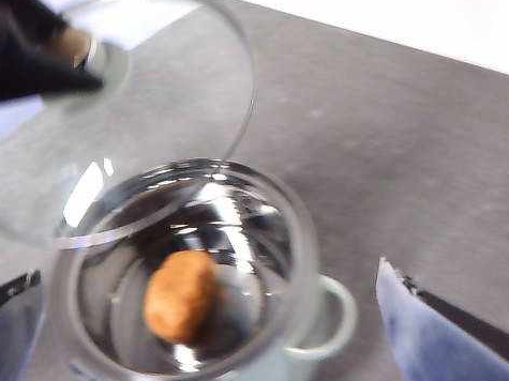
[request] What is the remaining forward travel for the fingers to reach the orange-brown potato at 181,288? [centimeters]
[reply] Approx. 26 centimeters.
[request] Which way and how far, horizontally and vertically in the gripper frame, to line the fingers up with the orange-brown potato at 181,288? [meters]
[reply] 0.03 meters to the left, then 0.17 meters down.
